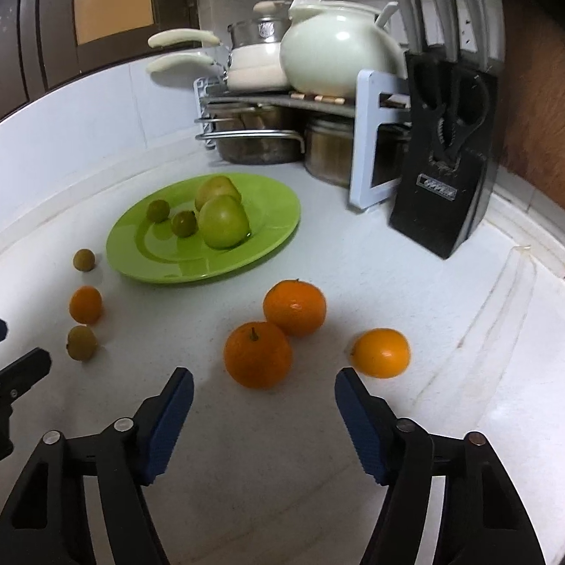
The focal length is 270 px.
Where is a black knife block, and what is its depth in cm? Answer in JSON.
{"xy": [440, 204], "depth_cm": 21.0}
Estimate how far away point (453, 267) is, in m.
0.23
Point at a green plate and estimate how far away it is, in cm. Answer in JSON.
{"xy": [143, 250], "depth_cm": 26.2}
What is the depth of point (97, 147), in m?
0.39
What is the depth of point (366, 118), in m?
0.20
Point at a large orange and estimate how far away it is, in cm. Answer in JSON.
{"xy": [256, 350], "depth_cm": 14.5}
